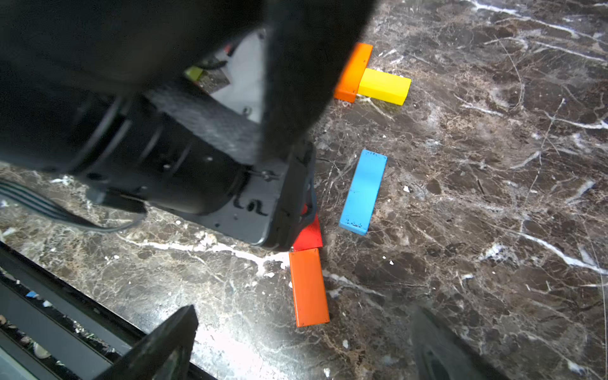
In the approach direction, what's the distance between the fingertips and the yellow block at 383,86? 0.240 metres.
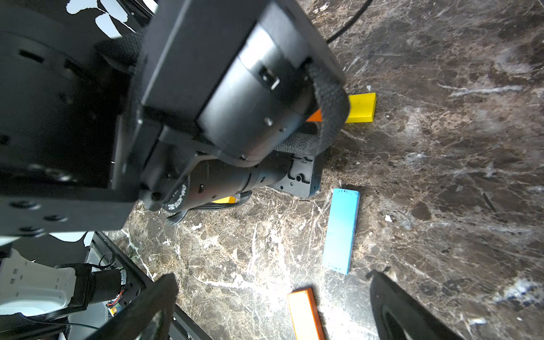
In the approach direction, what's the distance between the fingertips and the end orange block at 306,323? 0.061 metres.
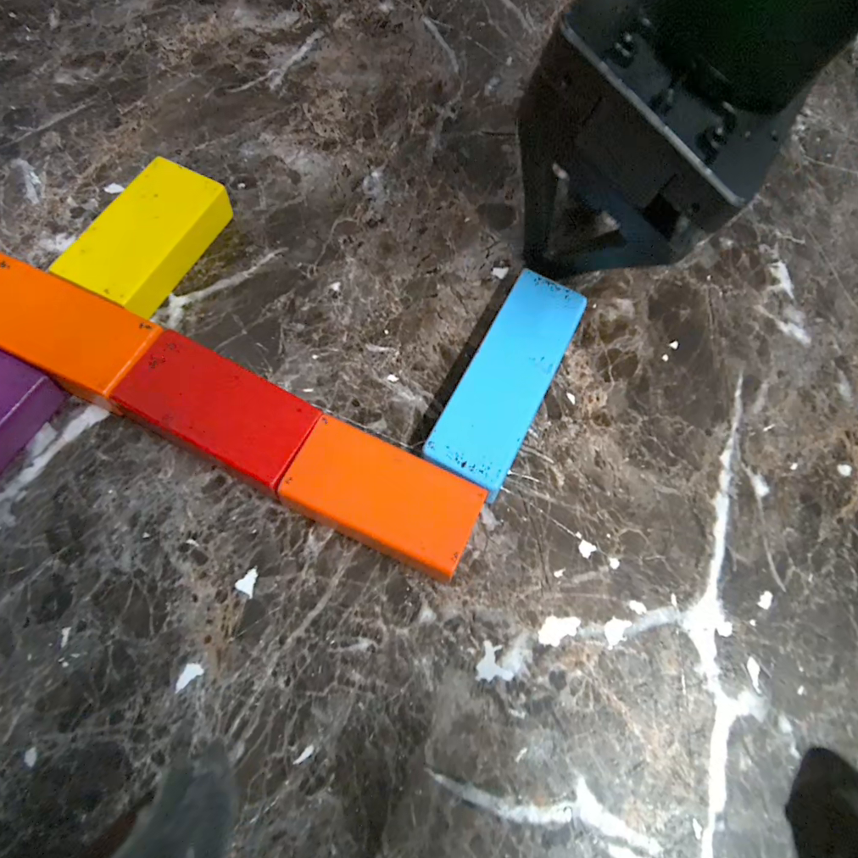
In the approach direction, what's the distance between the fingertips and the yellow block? 0.157 metres.
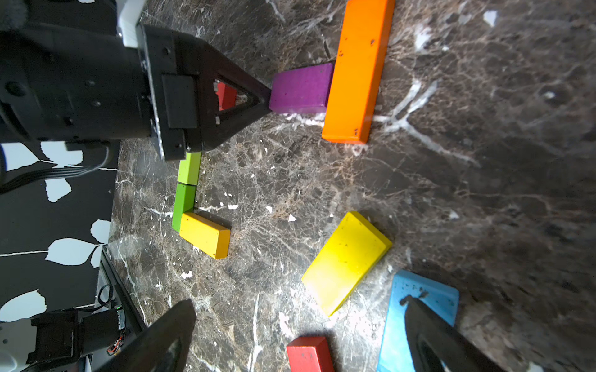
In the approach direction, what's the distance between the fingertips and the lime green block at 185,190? 0.186 metres.
